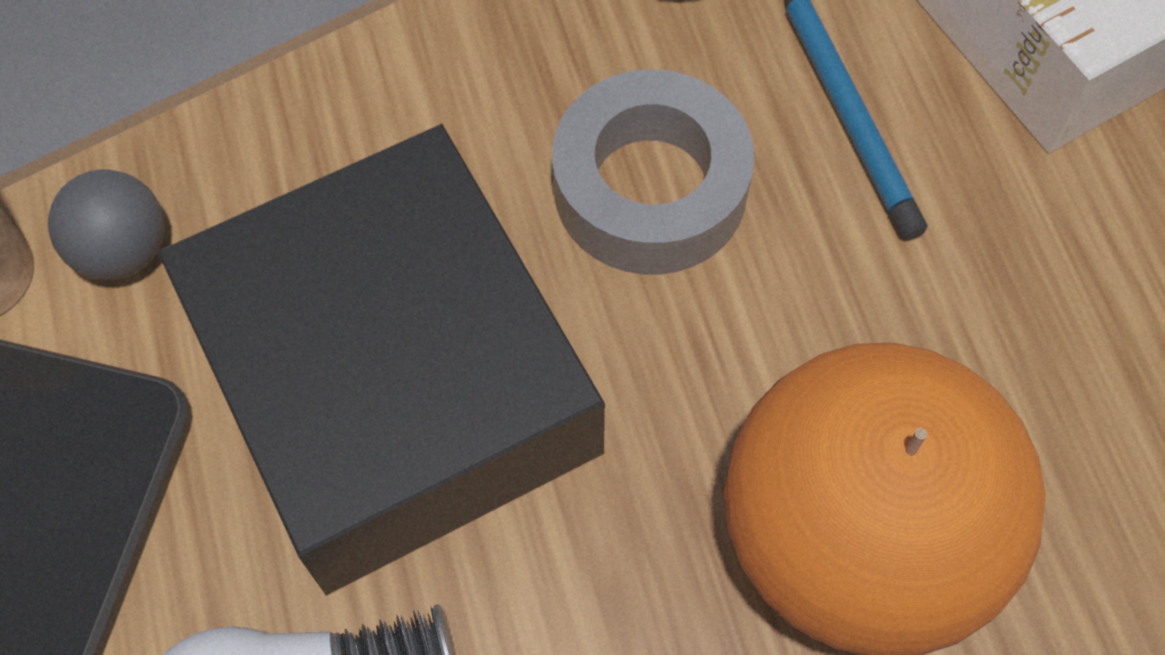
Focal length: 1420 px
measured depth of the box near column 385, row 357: 342 mm.
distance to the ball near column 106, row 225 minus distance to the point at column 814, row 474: 66 mm.
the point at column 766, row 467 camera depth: 312 mm.
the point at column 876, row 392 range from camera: 308 mm.
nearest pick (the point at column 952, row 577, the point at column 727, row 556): The point at column 952, row 577.
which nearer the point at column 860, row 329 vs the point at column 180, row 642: The point at column 180, row 642.
